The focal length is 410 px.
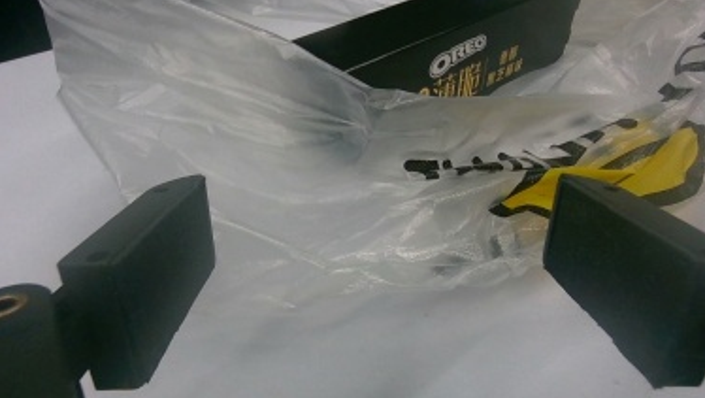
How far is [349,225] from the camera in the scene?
16.5 centimetres

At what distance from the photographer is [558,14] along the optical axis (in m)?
0.247

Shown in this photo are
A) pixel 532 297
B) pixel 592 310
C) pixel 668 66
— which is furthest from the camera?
pixel 668 66

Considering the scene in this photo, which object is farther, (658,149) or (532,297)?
(658,149)

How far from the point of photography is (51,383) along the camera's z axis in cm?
5.1

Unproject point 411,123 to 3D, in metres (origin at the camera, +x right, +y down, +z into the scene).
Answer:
(0.020, -0.026, 0.141)

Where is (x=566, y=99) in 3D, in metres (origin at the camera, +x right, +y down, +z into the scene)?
(0.101, -0.047, 0.194)

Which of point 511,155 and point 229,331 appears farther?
point 511,155

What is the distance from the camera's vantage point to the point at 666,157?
173 mm

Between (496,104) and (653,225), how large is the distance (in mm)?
91

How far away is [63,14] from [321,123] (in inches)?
4.47

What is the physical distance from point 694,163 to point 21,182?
32.0cm

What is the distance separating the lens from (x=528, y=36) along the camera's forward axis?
24.2 centimetres

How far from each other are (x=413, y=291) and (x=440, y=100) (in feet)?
0.239

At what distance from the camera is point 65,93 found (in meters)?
0.169

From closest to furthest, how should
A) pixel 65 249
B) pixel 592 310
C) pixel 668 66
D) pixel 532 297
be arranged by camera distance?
pixel 592 310, pixel 532 297, pixel 65 249, pixel 668 66

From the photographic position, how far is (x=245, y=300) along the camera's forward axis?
14.7cm

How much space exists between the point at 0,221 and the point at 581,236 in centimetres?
24.0

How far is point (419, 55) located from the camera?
201mm

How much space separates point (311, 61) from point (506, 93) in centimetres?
16.7

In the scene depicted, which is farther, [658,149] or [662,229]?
[658,149]

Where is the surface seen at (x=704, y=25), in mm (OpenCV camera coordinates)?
(188, -93, 219)

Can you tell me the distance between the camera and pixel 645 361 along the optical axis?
7.6 cm
